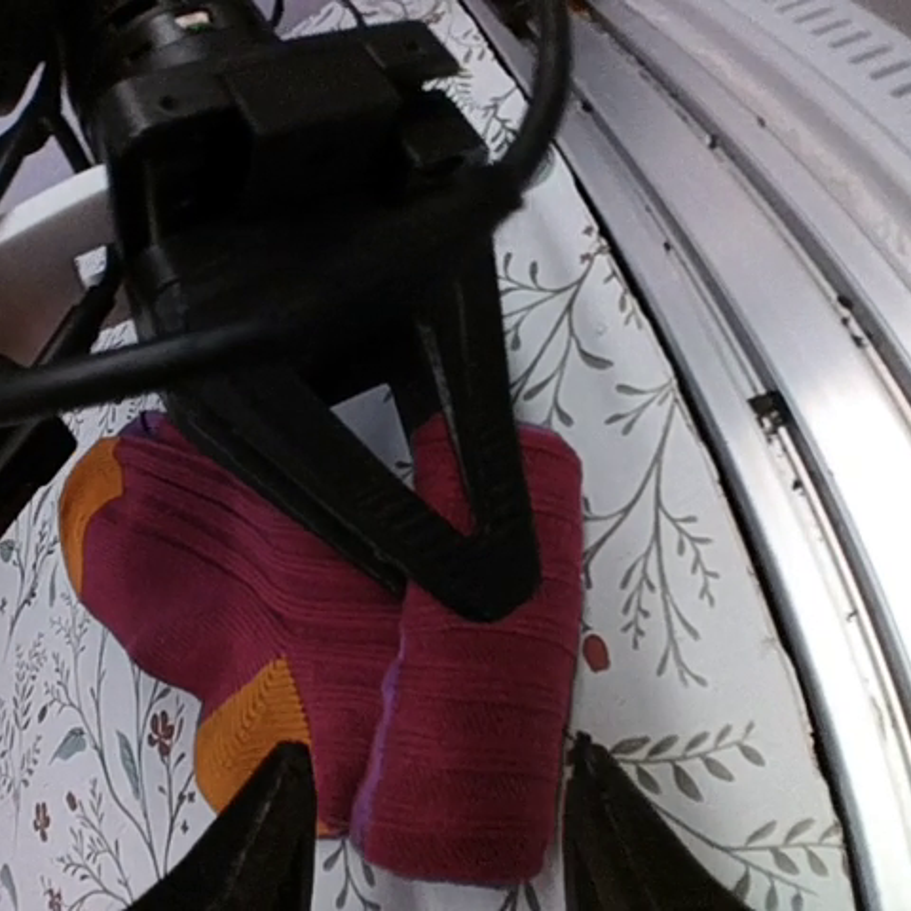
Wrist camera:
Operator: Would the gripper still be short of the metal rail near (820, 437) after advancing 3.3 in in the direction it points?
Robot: Nope
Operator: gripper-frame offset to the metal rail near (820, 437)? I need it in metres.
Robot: It's 0.082 m right, 0.037 m up and 0.048 m forward.
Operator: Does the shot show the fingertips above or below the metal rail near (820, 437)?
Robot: In the shot, the fingertips are below the metal rail near (820, 437).
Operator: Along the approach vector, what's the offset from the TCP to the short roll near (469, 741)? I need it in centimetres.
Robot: 0.9 cm more.
